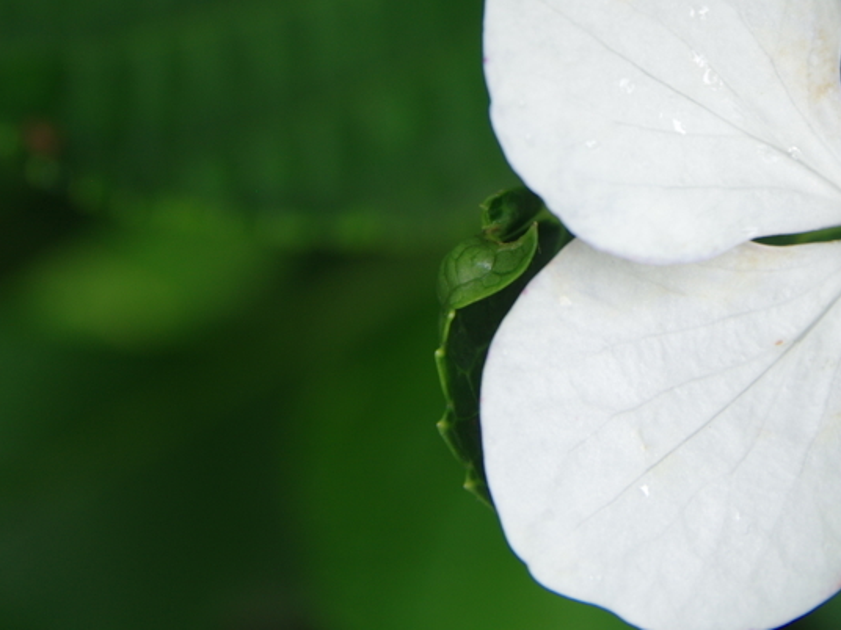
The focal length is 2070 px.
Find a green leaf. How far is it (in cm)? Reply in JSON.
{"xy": [482, 311], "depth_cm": 10.4}
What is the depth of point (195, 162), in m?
0.152
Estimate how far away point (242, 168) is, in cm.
15.3
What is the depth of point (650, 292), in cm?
10.2
